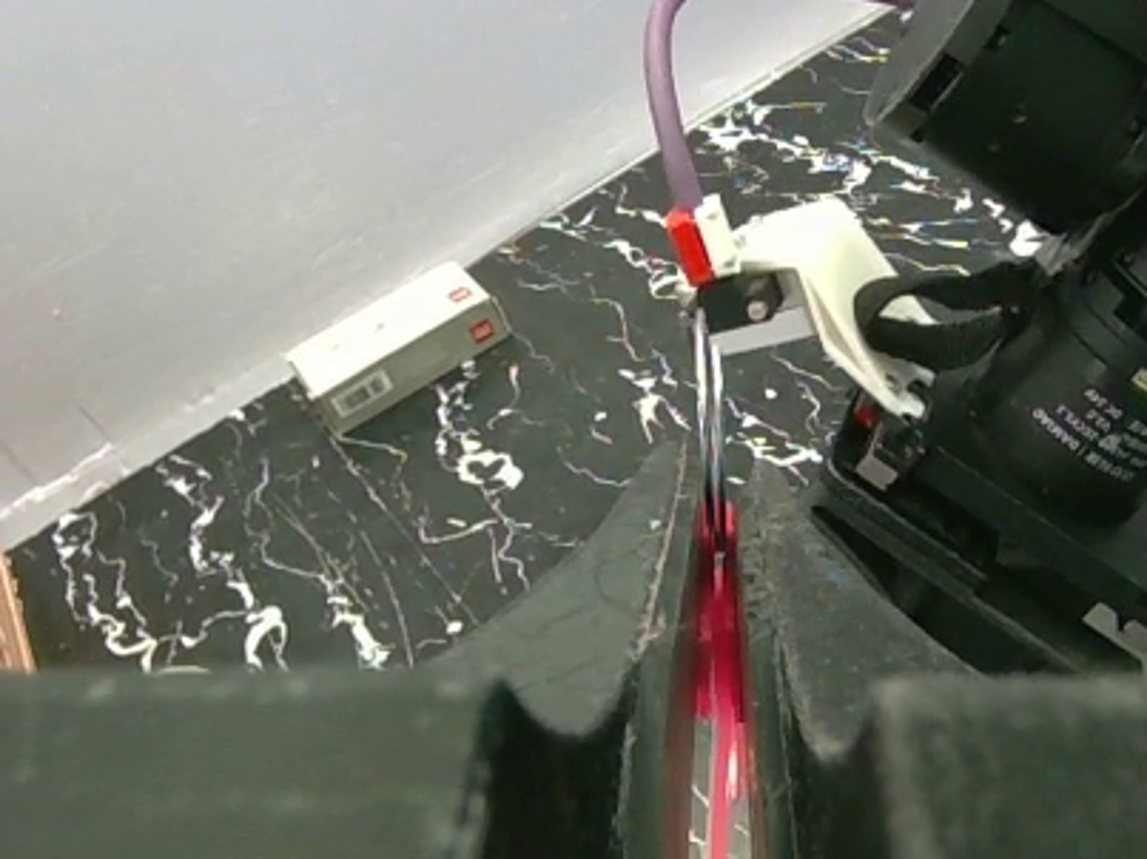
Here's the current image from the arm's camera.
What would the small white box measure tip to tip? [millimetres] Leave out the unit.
111
